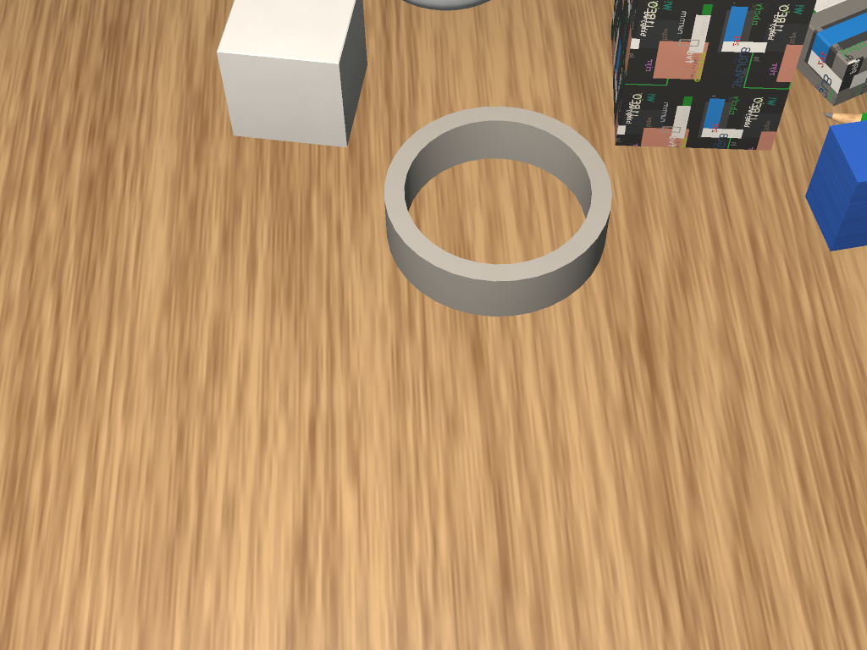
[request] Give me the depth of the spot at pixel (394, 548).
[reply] 461 millimeters
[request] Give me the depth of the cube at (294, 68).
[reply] 532 millimeters
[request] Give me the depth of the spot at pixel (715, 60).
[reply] 522 millimeters
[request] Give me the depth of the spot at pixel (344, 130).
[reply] 559 millimeters
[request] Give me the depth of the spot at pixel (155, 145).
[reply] 570 millimeters
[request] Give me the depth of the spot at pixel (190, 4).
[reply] 621 millimeters
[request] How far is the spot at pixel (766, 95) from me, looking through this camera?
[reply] 536 millimeters
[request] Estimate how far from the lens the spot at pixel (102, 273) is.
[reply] 531 millimeters
